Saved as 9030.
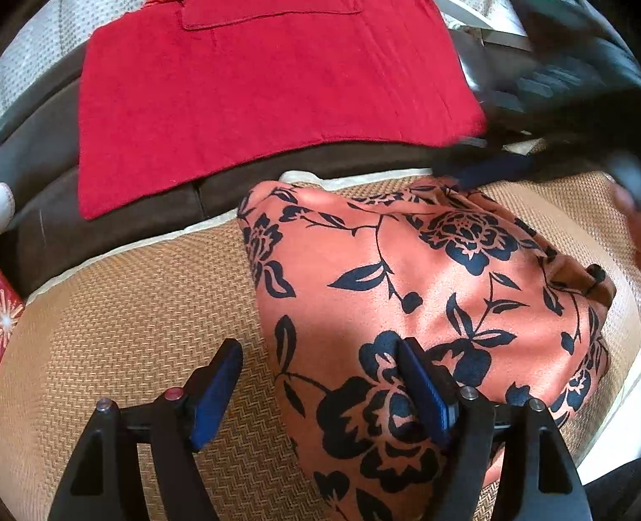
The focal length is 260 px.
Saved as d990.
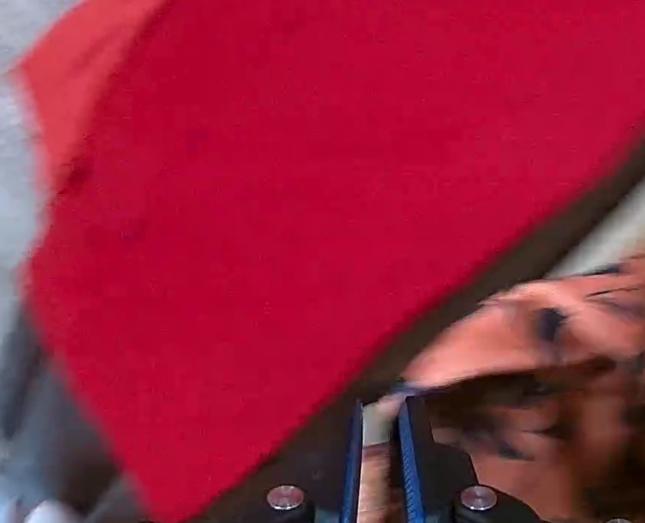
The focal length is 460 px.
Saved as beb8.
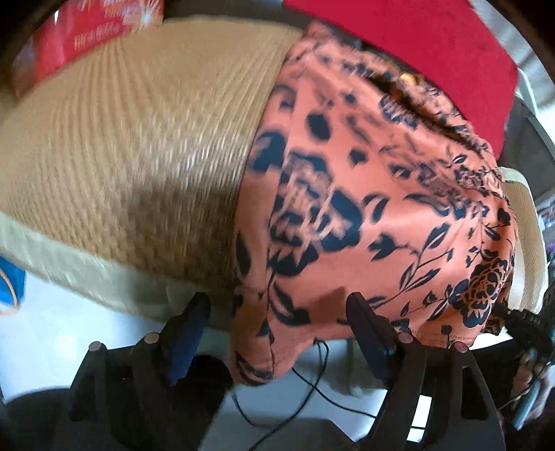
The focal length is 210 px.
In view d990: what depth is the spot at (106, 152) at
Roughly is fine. Roughly 0.64 m
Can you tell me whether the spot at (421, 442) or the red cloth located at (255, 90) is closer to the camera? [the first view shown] The spot at (421, 442)
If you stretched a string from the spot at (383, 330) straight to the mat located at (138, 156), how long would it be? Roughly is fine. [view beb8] Roughly 0.13 m
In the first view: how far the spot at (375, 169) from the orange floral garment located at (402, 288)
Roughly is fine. Roughly 0.37 m
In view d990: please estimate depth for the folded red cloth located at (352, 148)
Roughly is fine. Roughly 0.43 m
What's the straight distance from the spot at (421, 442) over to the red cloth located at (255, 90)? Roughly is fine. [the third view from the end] Roughly 0.48 m
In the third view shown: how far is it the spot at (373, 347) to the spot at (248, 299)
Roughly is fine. Roughly 0.06 m
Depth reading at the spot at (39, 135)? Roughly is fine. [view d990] Roughly 0.72 m
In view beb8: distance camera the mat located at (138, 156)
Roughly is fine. Roughly 0.08 m
